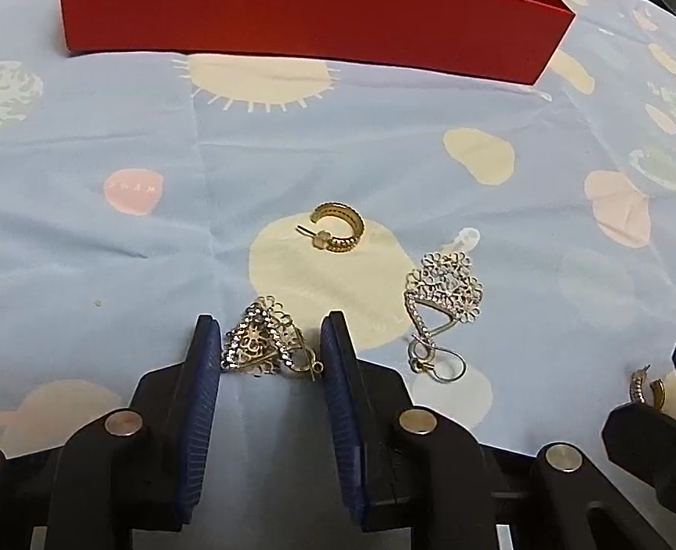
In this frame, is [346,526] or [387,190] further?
[387,190]

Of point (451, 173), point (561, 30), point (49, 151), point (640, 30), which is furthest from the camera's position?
point (640, 30)

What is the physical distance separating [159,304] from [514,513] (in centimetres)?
10.4

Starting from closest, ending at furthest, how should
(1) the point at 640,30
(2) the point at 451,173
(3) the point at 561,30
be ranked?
(2) the point at 451,173
(3) the point at 561,30
(1) the point at 640,30

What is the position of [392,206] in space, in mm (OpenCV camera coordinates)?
(19, -23, 168)

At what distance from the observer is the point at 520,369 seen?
0.15 meters

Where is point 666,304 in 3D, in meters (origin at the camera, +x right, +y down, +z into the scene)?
(0.150, 0.018, 0.184)

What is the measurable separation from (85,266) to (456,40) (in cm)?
18.5

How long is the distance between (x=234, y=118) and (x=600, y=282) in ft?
0.52

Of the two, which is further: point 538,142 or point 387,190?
point 538,142

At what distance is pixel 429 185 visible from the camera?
7.00 inches

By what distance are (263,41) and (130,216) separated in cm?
10.0

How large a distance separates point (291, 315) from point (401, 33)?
0.451 feet

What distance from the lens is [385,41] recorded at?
0.20m

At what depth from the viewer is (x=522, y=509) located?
0.07m

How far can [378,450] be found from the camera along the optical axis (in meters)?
0.08

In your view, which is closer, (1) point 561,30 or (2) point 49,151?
(2) point 49,151

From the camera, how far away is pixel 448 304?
0.15 metres

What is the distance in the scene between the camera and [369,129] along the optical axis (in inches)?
7.29

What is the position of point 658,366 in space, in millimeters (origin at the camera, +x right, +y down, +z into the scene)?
(131, 41, 165)

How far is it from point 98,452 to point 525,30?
238mm

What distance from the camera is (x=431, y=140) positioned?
0.19m

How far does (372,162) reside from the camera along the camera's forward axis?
0.580 feet
